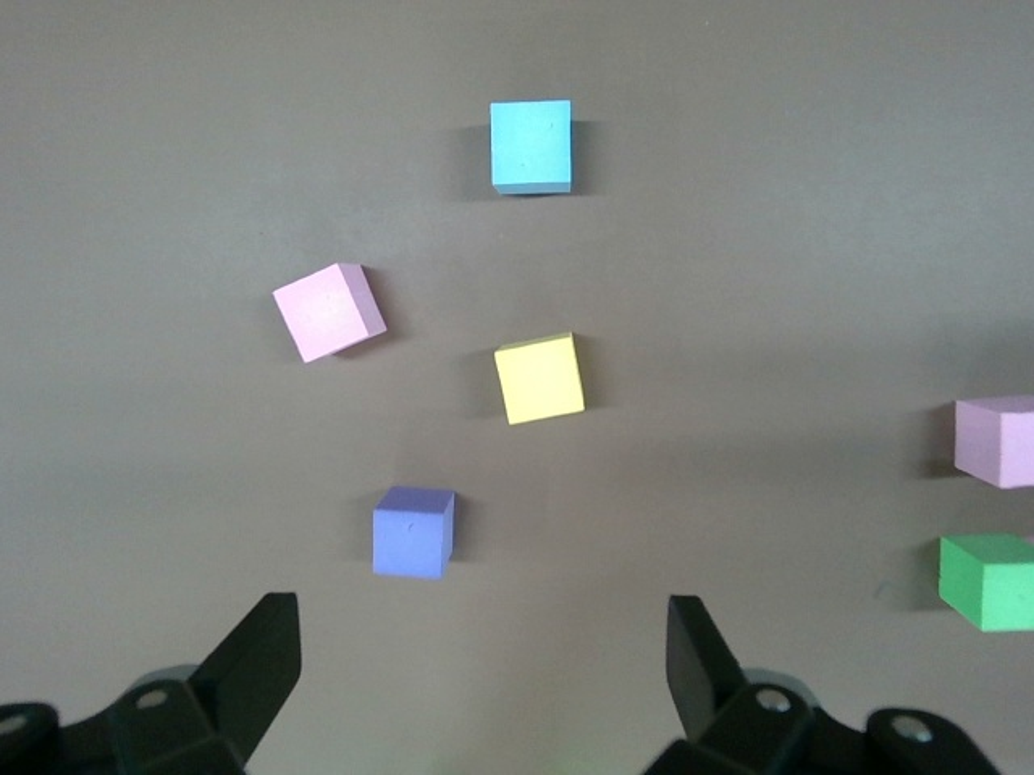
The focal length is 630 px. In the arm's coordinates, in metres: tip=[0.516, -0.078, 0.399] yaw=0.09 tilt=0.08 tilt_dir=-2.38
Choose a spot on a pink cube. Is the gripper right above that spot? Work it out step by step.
Pink cube: pixel (328, 307)
Where the gripper would land: (535, 413)
Gap right in the image ~ -0.166 m
Gap up in the image ~ 0.089 m
Image right, in the arm's axes = (cos(yaw), sin(yaw)) = (cos(0.09), sin(0.09)) = (0.996, 0.090)
Image up, in the arm's axes = (-sin(yaw), cos(yaw)) = (-0.090, 0.996)
Move = gap right * image right + gap up * image up = -0.166 * (0.996, 0.090) + 0.089 * (-0.090, 0.996) = (-0.173, 0.074) m
Target = tip + move = (0.516, -0.078) + (-0.173, 0.074) = (0.343, -0.004) m
Distance to move = sqrt((-0.173)**2 + 0.074**2) = 0.188 m
Lined up (within 0.02 m)? 0.188 >= 0.02, so no
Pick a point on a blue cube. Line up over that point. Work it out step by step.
Blue cube: pixel (529, 129)
Where the gripper would land: (535, 413)
Gap right in the image ~ 0.000 m
Gap up in the image ~ 0.219 m
Image right, in the arm's axes = (cos(yaw), sin(yaw)) = (cos(0.09), sin(0.09)) = (0.996, 0.090)
Image up, in the arm's axes = (-sin(yaw), cos(yaw)) = (-0.090, 0.996)
Move = gap right * image right + gap up * image up = 0.000 * (0.996, 0.090) + 0.219 * (-0.090, 0.996) = (-0.020, 0.218) m
Target = tip + move = (0.516, -0.078) + (-0.020, 0.218) = (0.496, 0.140) m
Distance to move = sqrt((-0.020)**2 + 0.218**2) = 0.219 m
Lined up already (within 0.02 m)? 0.219 >= 0.02, so no
